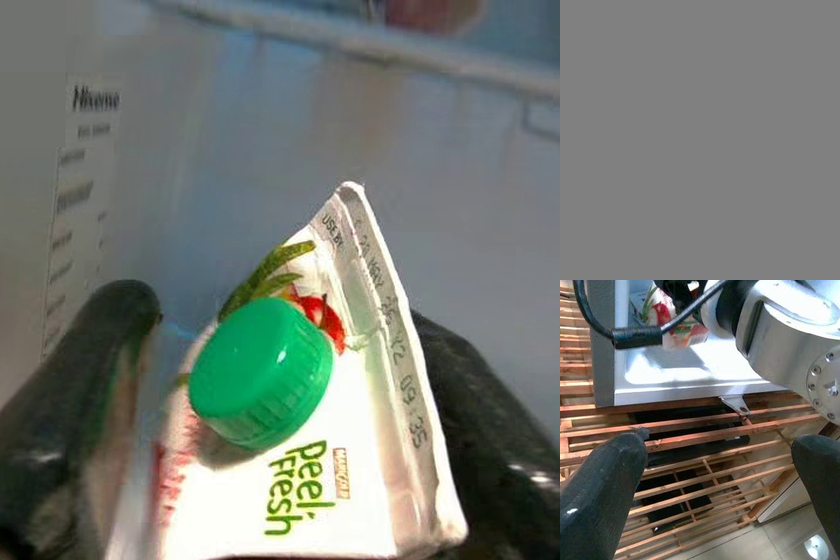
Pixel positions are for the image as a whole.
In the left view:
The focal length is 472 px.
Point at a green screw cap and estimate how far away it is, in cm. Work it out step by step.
Pixel: (260, 371)
Edges: (214, 429), (308, 320)
Span in the image = √((308 - 214)² + (429 - 320)²) = 144 px
Physical span ≈ 2.4 cm
Distance from the camera = focal length · physical span / span in the image = 472 · 2.4 / 144 = 7.9 cm
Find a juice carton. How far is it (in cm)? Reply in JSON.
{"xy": [333, 477], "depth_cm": 6.9}
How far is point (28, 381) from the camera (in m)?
0.066
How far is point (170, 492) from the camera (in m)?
0.083
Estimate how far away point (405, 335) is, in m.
0.070
